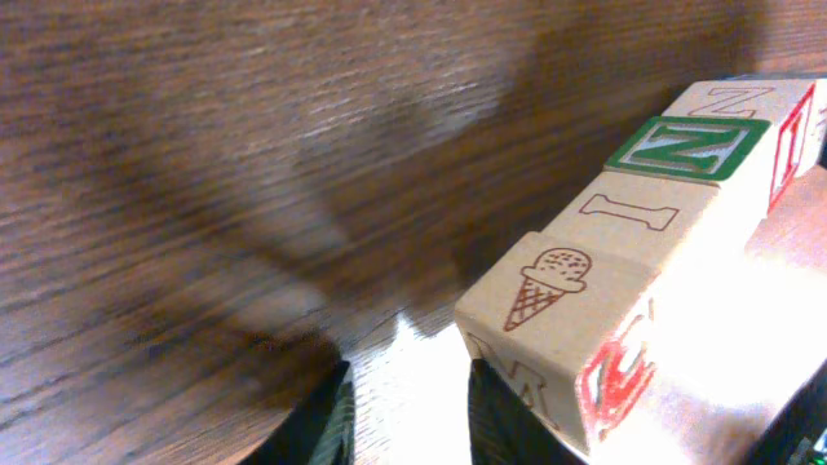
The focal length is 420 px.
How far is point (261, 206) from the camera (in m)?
0.075
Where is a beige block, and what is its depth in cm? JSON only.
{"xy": [552, 314], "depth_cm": 8.2}
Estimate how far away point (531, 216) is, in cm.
11.5
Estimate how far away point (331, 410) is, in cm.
7.1
